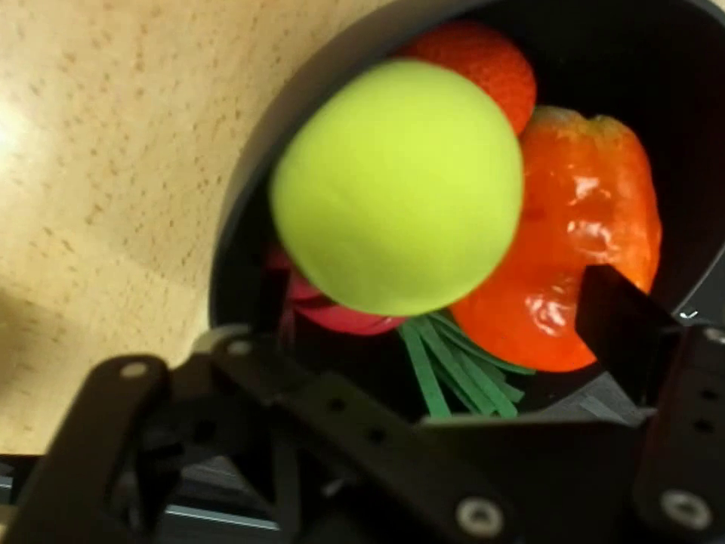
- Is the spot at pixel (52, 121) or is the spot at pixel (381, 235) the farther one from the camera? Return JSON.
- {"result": "spot at pixel (52, 121)"}
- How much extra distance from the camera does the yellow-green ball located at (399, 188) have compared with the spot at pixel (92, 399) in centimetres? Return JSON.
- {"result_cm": 3.5}
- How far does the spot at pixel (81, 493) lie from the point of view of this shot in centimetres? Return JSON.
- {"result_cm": 7.7}
